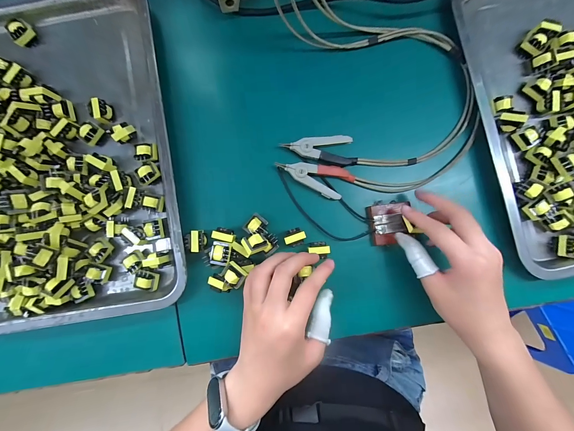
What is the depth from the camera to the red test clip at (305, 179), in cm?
30.9
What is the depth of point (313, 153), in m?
0.302
